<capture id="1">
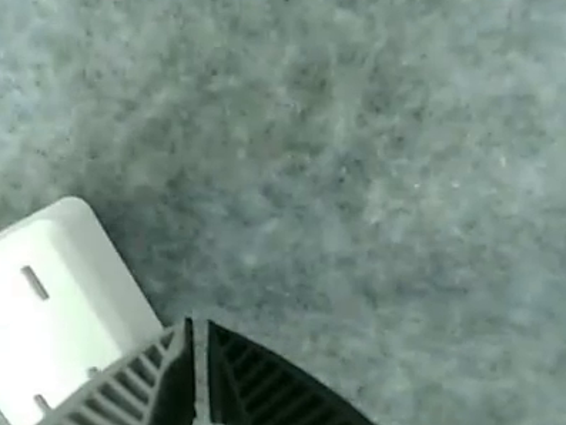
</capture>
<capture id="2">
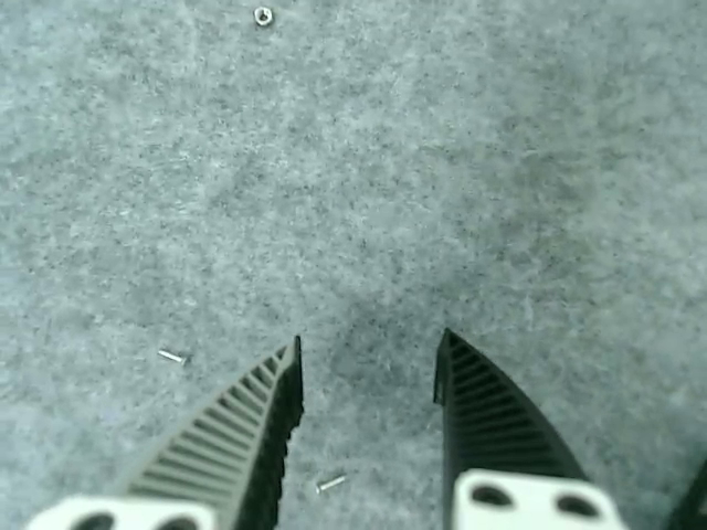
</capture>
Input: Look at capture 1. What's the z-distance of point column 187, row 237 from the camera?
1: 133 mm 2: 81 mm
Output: 1
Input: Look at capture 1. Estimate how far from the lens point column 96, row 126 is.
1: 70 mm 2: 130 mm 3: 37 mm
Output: 2
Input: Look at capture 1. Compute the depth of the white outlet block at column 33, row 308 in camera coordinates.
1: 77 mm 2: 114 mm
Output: 2
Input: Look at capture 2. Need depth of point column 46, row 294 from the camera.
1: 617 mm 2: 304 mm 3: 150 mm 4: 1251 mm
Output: 3
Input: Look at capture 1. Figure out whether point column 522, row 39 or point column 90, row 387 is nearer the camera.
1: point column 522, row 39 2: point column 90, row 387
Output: 2
